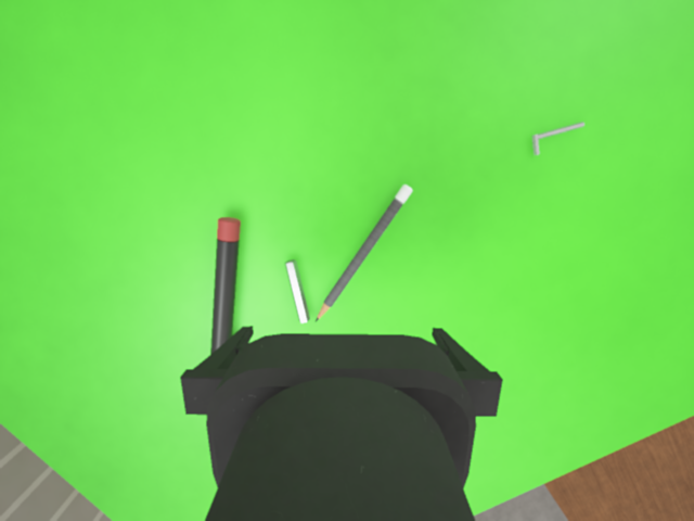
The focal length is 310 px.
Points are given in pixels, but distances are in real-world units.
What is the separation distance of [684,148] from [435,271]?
18.2 centimetres

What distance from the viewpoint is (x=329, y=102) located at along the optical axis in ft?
0.635

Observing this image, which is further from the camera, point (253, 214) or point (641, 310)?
point (641, 310)

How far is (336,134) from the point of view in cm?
19.9

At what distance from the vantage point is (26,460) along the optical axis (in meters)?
0.480

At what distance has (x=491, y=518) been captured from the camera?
1200 millimetres

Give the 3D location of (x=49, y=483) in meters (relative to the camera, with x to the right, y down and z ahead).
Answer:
(-0.466, 0.349, 0.489)

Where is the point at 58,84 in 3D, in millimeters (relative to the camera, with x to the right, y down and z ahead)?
(-172, -105, 186)

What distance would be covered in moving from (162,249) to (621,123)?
31.7 cm

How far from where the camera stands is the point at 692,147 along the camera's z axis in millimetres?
208

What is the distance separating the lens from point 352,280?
0.226 meters

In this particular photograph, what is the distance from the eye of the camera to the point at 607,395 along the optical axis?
0.262 m

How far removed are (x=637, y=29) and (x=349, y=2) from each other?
0.571ft

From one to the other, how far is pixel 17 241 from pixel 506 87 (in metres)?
0.336

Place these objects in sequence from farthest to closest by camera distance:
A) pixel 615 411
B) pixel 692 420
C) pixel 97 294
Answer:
1. pixel 692 420
2. pixel 615 411
3. pixel 97 294

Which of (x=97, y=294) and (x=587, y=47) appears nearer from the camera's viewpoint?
(x=587, y=47)

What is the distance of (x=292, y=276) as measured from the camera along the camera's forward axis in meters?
0.216
